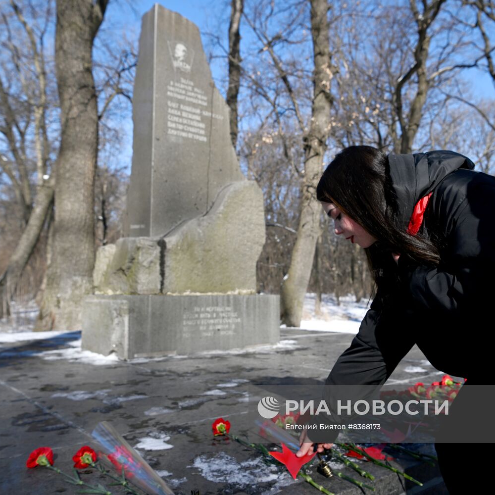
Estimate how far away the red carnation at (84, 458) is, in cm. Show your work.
Opposite edges: (72, 457), (97, 457)
Physical span ≈ 10.2 cm
Span in the image = 97 - 72 = 25 px
Focal length ≈ 500 px
Depth = focal length · physical span / span in the image = 500 · 10.2 / 25 = 204.0 cm
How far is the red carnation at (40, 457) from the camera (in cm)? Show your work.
Opposite edges: (26, 461), (54, 461)
Physical span ≈ 11.5 cm
Span in the image = 54 - 26 = 28 px
Depth = focal length · physical span / span in the image = 500 · 11.5 / 28 = 205.4 cm
